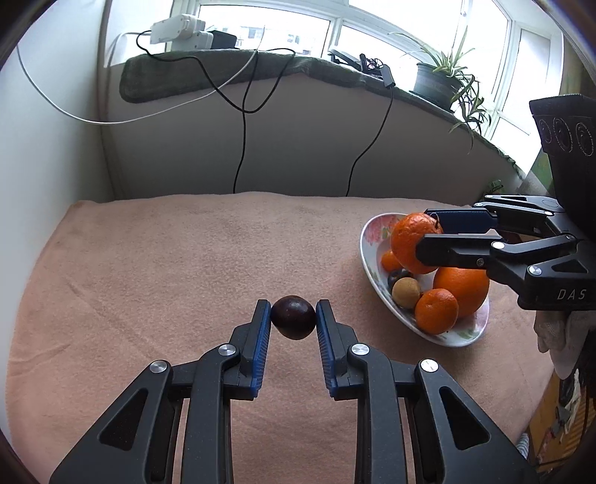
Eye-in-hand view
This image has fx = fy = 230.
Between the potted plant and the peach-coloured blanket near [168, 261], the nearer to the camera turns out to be the peach-coloured blanket.
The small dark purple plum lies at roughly 4.3 inches from the camera.
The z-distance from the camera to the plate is 9.2 inches.
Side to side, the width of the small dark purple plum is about 0.8 inches.
